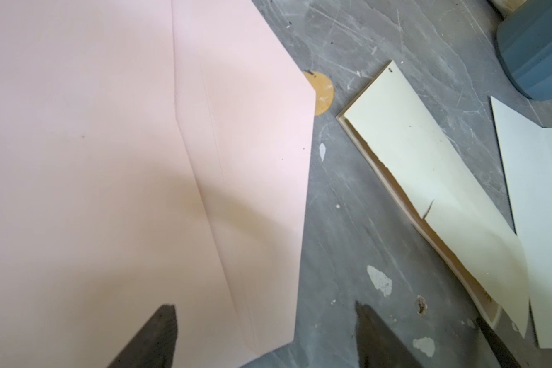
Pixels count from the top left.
Along where the gripper points, the separation between its tips and the pink envelope seen at 74,45 is 2.9 inches.
I need to move sideways to line up with the pink envelope seen at 74,45, and the move is 3.4 inches left.
